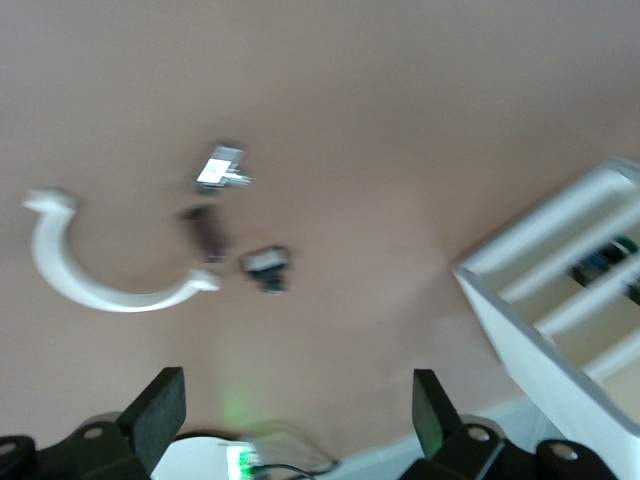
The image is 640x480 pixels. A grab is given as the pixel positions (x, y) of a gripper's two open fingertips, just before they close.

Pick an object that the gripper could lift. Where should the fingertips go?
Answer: [[234, 276], [300, 250]]

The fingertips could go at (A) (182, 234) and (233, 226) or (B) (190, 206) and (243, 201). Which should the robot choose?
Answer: A

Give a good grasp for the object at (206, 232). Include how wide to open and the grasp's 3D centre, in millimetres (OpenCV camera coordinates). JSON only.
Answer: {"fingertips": [[187, 239], [229, 225]], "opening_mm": 49, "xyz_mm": [-131, -13, 442]}

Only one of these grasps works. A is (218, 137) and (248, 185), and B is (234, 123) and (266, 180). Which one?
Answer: A

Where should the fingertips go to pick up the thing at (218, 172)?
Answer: [[209, 126], [246, 199]]

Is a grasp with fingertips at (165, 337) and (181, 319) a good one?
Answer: No

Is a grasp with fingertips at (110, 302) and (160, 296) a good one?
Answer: No

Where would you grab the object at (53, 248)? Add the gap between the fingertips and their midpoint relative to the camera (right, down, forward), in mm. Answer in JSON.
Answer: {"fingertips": [[72, 298], [90, 268]], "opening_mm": 46, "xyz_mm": [-271, 44, 431]}

